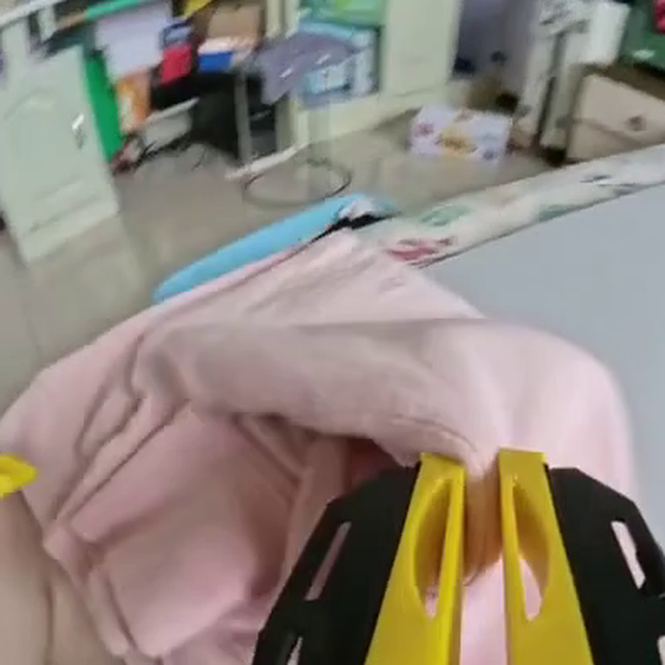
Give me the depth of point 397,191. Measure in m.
Around 1.902 m.
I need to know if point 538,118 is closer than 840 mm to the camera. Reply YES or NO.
NO
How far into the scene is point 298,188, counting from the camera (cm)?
I'd estimate 201.4 cm.
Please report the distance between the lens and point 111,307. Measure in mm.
Looks like 1615 mm.
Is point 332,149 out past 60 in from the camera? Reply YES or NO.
YES
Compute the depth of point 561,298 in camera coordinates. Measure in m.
I'd estimate 0.504 m.
